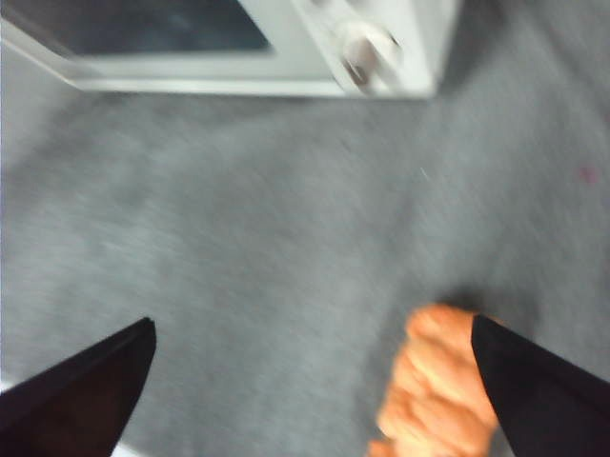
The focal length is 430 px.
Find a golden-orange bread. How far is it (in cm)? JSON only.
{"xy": [437, 321], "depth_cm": 23.2}
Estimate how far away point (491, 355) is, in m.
0.109
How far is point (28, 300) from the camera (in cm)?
40.5
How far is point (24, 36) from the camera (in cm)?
36.5
